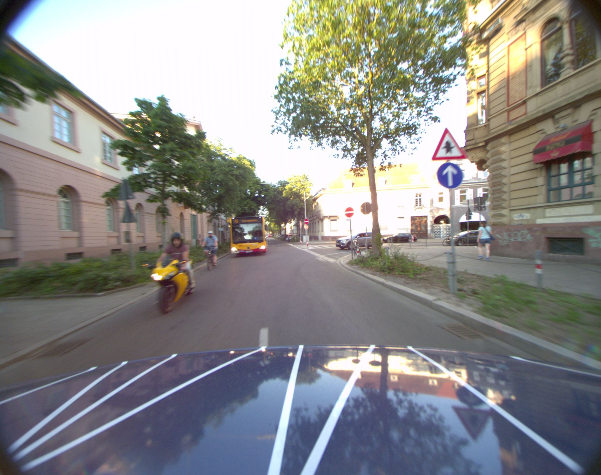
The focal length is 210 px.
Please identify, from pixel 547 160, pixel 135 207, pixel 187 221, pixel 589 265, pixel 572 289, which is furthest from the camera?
pixel 187 221

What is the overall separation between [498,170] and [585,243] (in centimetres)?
375

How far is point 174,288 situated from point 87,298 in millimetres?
3540

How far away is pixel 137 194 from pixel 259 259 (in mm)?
7403

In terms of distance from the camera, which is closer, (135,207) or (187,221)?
(135,207)

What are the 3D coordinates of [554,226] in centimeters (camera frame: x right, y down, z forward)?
(851, -44, 712)

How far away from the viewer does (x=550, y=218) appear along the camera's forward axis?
7.23 meters

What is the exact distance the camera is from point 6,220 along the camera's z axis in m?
8.73

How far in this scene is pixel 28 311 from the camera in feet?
16.4

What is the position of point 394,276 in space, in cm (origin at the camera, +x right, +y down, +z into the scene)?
(297, 116, 676)

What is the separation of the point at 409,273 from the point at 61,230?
16858 millimetres

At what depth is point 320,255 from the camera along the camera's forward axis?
1538 centimetres

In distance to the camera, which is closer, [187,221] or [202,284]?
[202,284]

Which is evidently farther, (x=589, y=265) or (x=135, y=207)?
(x=135, y=207)

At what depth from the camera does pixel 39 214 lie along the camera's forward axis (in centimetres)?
971

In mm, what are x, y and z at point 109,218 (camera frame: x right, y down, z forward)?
(-13297, -1462, 14622)

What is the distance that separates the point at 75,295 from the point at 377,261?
396 inches

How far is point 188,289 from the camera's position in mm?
5194

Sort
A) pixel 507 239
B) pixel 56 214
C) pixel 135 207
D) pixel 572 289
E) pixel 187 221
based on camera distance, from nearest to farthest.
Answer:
pixel 572 289
pixel 507 239
pixel 56 214
pixel 135 207
pixel 187 221

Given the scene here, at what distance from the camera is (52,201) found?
10.3 meters

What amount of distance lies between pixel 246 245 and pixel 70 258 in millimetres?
9195

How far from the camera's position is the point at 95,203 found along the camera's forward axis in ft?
42.2

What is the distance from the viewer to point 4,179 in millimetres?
8592
